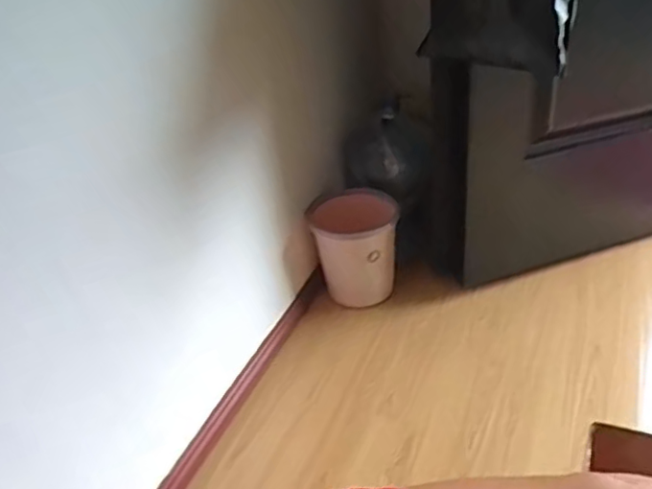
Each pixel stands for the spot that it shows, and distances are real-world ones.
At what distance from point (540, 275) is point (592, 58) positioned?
0.620m

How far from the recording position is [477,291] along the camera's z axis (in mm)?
1730

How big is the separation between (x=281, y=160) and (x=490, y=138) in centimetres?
51.8

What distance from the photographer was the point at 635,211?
1.773 meters

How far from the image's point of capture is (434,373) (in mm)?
1505

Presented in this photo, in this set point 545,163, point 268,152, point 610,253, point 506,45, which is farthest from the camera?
point 610,253

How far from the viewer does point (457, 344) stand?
5.114 feet

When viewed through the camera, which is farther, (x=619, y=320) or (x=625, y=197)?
(x=625, y=197)

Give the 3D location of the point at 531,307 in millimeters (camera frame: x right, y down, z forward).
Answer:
(564, 172, 1664)

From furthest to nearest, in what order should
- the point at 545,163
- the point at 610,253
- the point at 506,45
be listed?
the point at 610,253 → the point at 545,163 → the point at 506,45

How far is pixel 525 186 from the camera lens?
1.637 meters

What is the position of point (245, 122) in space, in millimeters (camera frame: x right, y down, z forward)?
(-170, -261, 1325)

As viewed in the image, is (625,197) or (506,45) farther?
(625,197)

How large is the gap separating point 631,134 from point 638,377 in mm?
647

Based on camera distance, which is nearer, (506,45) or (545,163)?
(506,45)

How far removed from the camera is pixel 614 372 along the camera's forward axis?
1471mm

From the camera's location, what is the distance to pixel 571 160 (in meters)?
1.631

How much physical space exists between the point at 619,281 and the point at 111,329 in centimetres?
134.0

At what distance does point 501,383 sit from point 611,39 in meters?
0.860

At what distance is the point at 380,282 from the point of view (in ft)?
5.572

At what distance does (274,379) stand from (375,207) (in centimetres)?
50.7

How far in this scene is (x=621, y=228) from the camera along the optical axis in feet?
5.876

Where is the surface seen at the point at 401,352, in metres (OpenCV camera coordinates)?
(0.193, 0.276, 1.566)
